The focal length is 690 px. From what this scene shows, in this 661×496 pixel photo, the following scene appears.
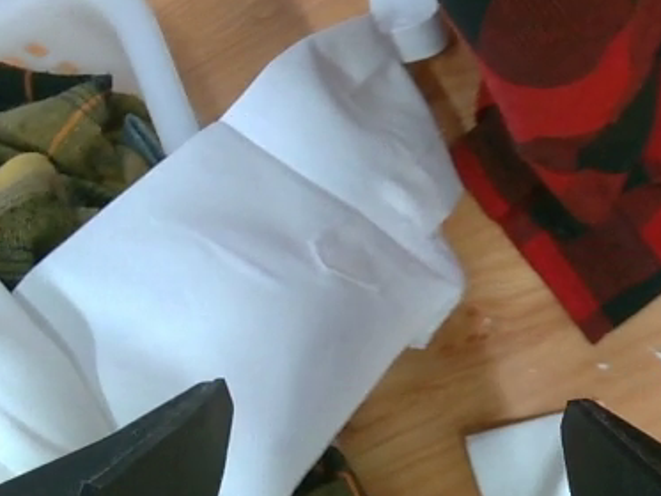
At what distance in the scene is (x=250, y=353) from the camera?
18.2 centimetres

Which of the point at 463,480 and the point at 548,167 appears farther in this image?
the point at 463,480

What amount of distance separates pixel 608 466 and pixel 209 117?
0.270 meters

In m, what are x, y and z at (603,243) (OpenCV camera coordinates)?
(0.107, -0.002, 0.263)

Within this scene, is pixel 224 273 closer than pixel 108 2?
Yes

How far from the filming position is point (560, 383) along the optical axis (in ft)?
0.904

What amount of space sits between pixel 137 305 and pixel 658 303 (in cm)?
19.6

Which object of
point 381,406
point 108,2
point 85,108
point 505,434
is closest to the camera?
point 108,2

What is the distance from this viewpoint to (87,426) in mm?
165

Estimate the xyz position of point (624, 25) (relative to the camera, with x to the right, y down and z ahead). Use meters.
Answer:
(0.053, -0.040, 0.125)

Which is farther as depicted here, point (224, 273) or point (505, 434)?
point (505, 434)

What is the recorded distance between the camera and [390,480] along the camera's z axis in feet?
0.995

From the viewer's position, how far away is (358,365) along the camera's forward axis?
0.639ft

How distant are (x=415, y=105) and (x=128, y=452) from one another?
193mm

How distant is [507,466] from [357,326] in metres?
0.122

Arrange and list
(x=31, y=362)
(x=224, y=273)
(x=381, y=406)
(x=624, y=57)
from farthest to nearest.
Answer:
(x=381, y=406) → (x=224, y=273) → (x=31, y=362) → (x=624, y=57)

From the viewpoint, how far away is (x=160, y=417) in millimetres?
122

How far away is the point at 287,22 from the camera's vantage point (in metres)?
0.325

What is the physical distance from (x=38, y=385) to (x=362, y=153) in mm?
121

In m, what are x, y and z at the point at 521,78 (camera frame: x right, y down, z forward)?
(0.035, -0.031, 0.126)

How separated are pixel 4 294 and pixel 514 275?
19.0cm

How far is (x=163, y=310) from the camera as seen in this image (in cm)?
18.3

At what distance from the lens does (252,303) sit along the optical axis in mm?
188
